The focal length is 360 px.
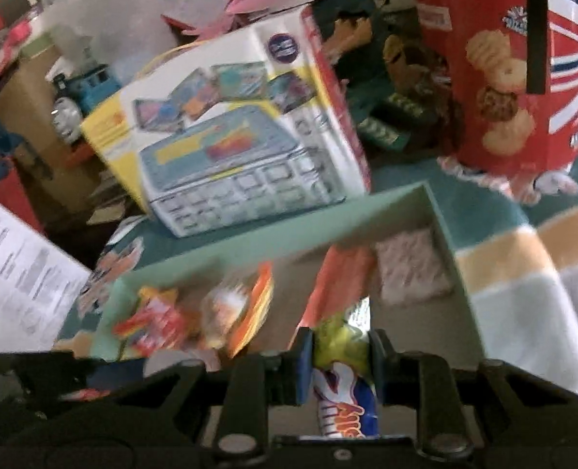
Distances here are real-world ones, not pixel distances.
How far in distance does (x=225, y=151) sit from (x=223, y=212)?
0.337 ft

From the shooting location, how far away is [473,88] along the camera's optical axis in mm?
295

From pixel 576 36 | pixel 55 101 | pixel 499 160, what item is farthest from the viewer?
pixel 55 101

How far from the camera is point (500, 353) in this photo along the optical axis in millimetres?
227

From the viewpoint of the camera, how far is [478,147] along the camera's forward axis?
1.106 feet

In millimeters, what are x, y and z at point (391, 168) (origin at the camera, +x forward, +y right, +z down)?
(439, 128, -84)

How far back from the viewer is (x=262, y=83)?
1.101 ft

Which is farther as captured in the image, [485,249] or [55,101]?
[55,101]

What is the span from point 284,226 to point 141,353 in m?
0.213

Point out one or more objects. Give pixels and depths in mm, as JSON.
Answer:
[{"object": "box", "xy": [280, 229], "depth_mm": 362}]

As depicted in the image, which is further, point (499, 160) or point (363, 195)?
point (363, 195)

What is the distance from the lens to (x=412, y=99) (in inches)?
19.62

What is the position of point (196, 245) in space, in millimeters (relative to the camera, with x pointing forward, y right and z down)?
(511, -134, 15)

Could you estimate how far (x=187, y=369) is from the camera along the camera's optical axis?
91 mm

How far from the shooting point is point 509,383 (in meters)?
0.069

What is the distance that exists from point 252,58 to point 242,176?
152 mm

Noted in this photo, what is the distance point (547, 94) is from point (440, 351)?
0.256 m

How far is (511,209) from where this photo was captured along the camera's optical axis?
303mm
